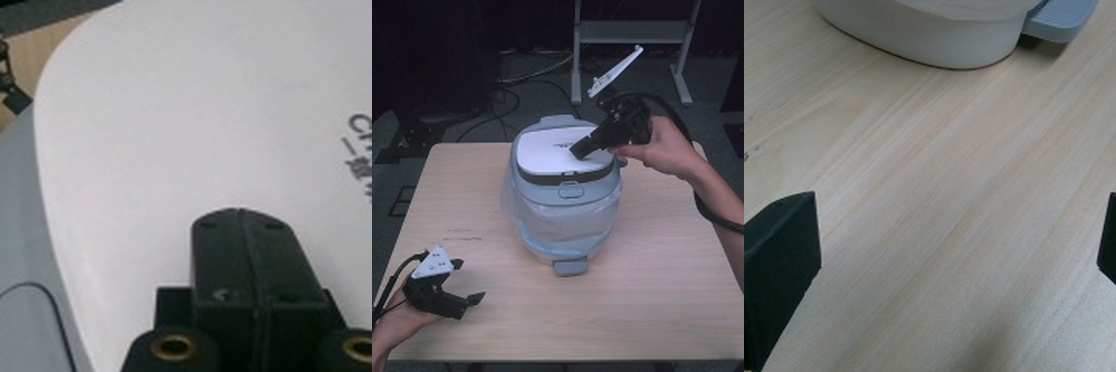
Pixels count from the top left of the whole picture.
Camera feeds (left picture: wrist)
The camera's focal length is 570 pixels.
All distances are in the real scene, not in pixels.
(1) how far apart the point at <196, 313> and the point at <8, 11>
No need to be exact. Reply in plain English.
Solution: The 3D distance between the point at <196, 313> and the point at <8, 11> comes to 146 centimetres.
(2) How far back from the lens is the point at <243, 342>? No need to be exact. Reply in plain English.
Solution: The point at <243, 342> lies at roughly 8 centimetres from the camera.
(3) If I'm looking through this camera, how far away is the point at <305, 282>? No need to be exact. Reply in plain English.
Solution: The point at <305, 282> appears at a camera distance of 8 centimetres.
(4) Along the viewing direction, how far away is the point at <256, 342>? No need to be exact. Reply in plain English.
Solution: From where the picture was taken, the point at <256, 342> is about 8 centimetres away.
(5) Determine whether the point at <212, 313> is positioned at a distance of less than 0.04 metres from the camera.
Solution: No.
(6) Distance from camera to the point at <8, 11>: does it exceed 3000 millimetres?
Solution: No.
